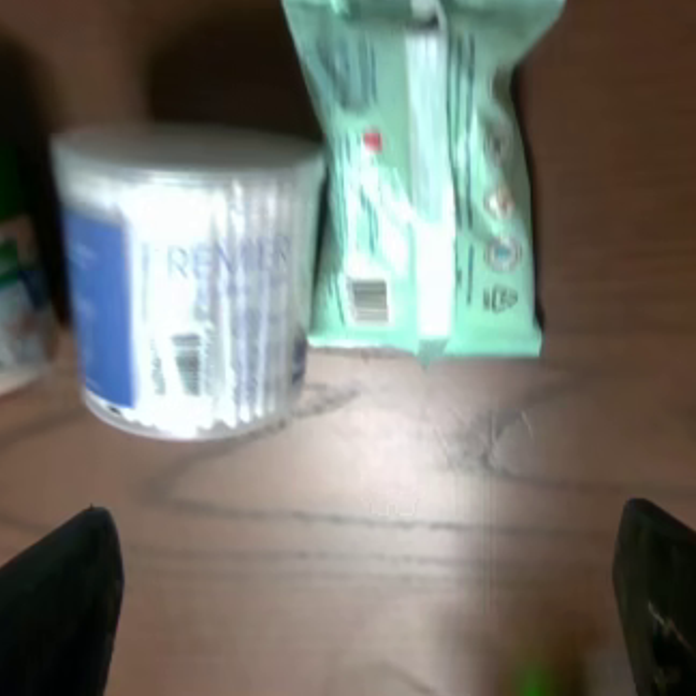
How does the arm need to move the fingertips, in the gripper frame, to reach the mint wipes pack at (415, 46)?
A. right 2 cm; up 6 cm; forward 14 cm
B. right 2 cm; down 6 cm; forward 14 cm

A

